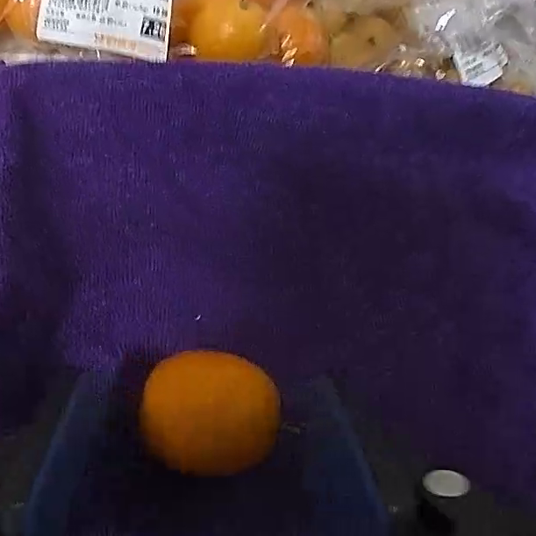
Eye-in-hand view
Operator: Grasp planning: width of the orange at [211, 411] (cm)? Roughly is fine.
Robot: I'd say 3 cm.
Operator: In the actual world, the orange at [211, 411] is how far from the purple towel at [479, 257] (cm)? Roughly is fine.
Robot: It's about 12 cm.
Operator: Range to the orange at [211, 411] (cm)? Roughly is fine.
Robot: It's about 12 cm away.
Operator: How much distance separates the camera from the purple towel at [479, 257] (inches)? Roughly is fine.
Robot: Maybe 7 in.
